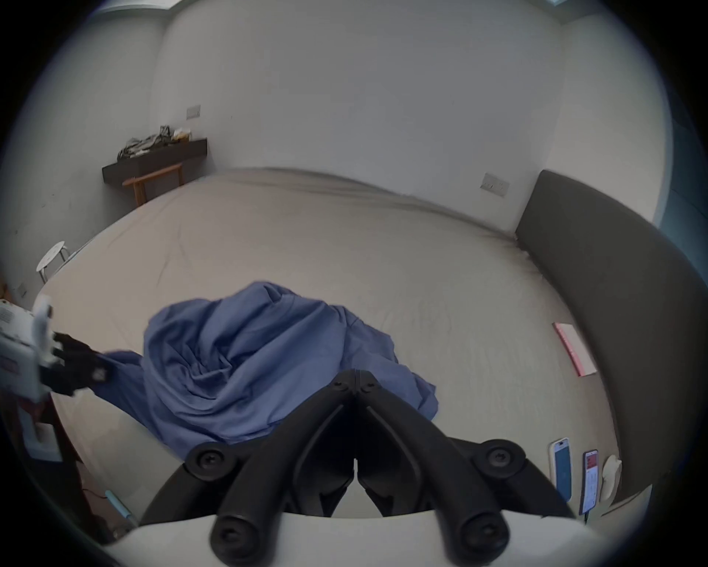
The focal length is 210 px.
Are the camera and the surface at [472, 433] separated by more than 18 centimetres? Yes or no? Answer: yes
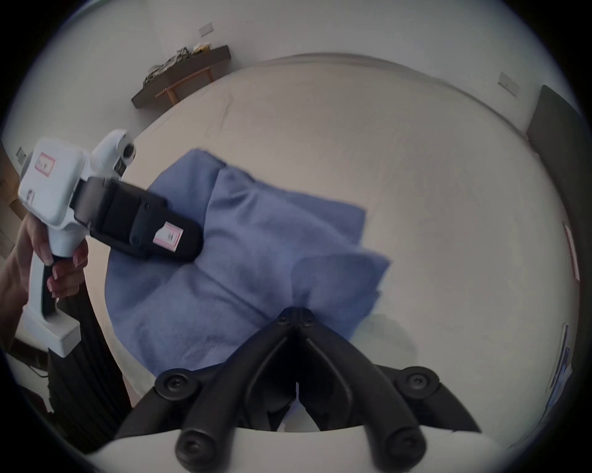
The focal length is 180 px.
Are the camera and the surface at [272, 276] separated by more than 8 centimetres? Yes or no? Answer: yes
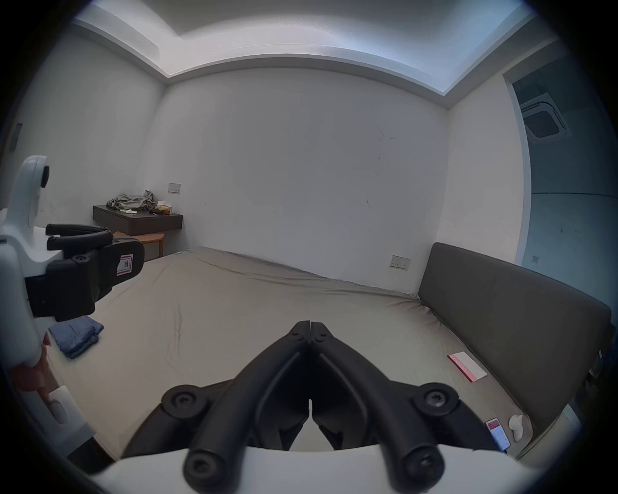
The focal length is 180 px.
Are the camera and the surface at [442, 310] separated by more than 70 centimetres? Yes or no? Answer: yes
